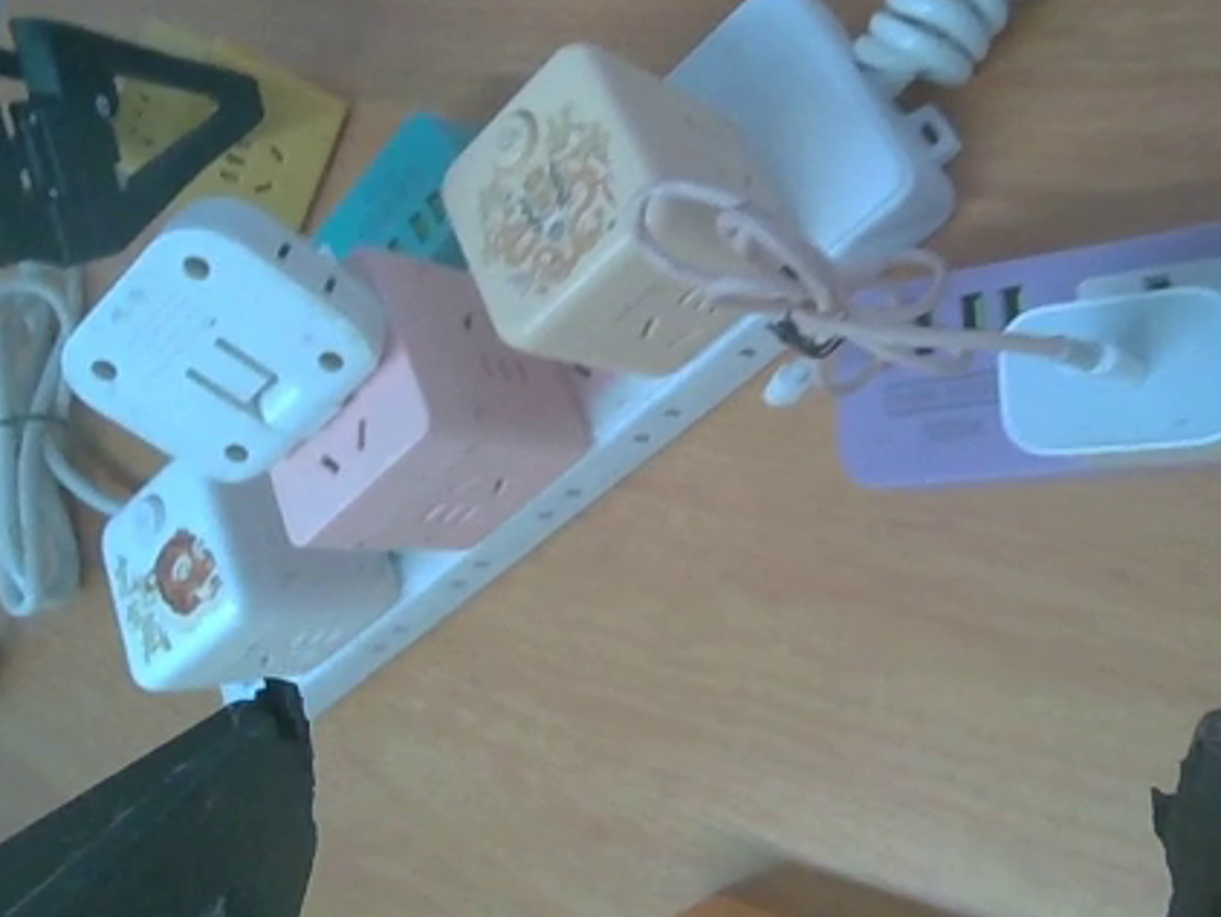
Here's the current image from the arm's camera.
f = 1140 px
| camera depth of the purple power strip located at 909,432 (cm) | 26 |
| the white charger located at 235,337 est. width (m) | 0.05 |
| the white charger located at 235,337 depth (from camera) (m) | 0.26 |
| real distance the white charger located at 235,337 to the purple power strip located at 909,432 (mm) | 156 |
